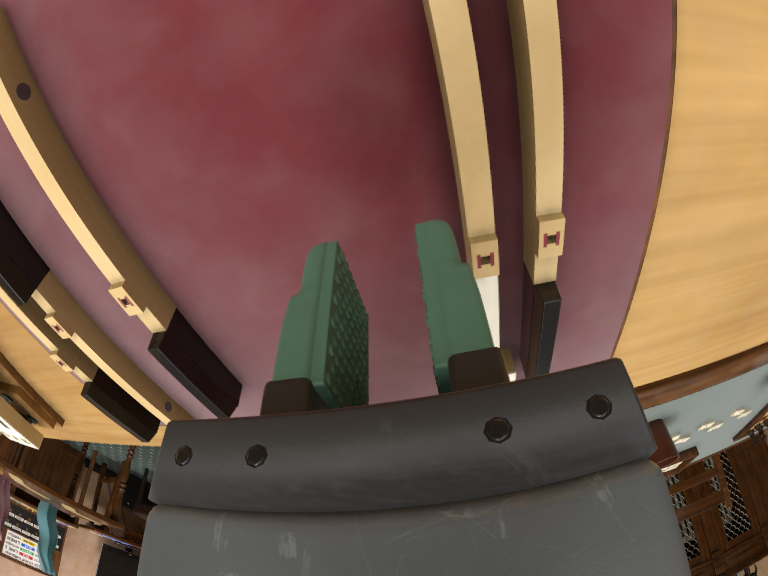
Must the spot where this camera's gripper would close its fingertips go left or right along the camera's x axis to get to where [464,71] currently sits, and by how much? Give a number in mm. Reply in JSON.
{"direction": "right", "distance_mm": 27}

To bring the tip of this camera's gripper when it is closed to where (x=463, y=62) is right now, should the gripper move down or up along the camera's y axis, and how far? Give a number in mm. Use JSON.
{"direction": "up", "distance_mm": 75}

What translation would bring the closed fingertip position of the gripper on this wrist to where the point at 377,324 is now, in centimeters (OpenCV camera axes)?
(-0.6, 2.7, 11.4)

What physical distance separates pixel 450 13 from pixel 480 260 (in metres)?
0.108

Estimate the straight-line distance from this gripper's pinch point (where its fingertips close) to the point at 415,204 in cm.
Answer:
6.6

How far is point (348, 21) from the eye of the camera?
0.125m

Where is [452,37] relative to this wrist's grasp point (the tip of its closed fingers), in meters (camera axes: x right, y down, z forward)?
(0.022, -0.082, -0.017)

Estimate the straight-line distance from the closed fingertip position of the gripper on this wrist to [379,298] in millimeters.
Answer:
99

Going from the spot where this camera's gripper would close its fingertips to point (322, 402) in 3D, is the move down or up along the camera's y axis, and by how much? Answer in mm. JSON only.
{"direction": "down", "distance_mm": 31}

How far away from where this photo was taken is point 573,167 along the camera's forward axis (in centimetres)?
17.0

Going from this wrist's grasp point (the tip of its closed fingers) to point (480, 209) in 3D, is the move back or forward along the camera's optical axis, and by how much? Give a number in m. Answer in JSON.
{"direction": "forward", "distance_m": 0.033}

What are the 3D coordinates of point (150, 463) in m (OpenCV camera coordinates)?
(-2.075, 1.559, 2.809)

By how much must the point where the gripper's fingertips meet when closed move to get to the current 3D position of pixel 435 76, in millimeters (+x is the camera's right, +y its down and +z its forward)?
(19, -81, 10)

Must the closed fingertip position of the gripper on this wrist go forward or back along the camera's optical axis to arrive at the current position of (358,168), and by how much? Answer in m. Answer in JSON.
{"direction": "forward", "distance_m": 0.040}

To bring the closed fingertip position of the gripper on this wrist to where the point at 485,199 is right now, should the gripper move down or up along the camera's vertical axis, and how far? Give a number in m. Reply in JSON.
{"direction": "up", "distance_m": 0.034}

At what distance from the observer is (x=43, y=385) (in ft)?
1.098

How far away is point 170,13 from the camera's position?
114mm

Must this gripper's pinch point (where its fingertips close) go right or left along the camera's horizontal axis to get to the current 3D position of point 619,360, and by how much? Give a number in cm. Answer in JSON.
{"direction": "right", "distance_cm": 4.1}
